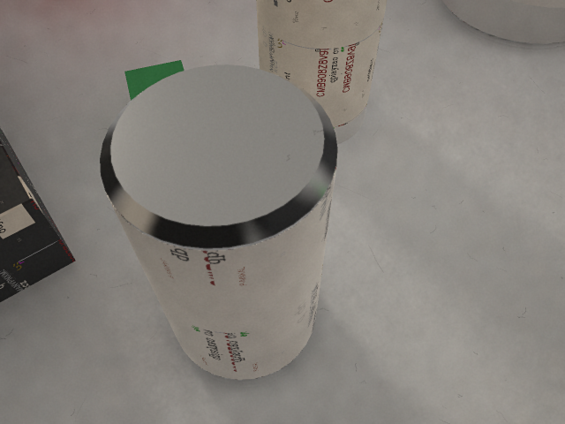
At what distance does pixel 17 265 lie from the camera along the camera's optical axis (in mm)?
234

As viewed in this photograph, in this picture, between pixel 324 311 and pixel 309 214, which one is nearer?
pixel 309 214

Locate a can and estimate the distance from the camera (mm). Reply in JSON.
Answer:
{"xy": [227, 210], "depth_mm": 128}

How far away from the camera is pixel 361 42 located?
24.4cm

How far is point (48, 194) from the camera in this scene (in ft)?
0.919

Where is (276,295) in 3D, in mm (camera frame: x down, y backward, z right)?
(26, -158, -2)

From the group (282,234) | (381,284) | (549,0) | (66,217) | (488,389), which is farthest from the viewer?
(549,0)

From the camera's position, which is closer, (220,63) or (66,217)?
(66,217)

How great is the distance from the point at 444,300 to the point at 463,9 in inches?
8.43

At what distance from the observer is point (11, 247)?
22.4cm

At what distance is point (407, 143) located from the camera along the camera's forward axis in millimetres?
300

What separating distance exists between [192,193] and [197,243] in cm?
1.3

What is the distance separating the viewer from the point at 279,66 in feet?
0.846

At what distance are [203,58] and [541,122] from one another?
0.706ft

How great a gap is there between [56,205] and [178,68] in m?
0.100

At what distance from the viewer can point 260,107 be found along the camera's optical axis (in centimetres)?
14.7

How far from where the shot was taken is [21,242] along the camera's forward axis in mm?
226

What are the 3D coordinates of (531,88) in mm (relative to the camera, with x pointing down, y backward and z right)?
(-78, -325, 157)
